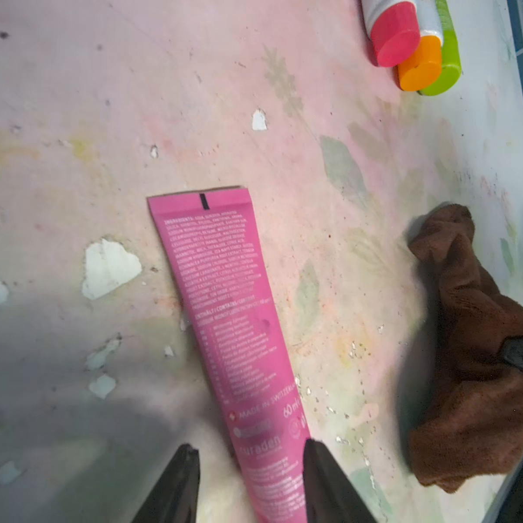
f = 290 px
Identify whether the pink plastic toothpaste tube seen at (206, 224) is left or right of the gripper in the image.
I'd say left.
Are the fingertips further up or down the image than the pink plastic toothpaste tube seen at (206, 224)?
The fingertips are further down in the image.
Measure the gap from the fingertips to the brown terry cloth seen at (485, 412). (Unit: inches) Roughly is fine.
About 6 inches from the brown terry cloth seen at (485, 412).
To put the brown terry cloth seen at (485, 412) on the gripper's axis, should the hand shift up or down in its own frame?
For pointing at the brown terry cloth seen at (485, 412), the required vertical shift in the gripper's own frame is down.
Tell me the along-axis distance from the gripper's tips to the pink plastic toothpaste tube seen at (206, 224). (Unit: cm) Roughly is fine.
About 5 centimeters.
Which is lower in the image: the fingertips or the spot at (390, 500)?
In the image, the spot at (390, 500) appears lower than the fingertips.
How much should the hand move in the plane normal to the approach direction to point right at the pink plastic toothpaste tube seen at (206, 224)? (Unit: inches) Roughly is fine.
To center the pink plastic toothpaste tube seen at (206, 224) on the tool axis, the gripper moves 1 inch to the left and 2 inches up.
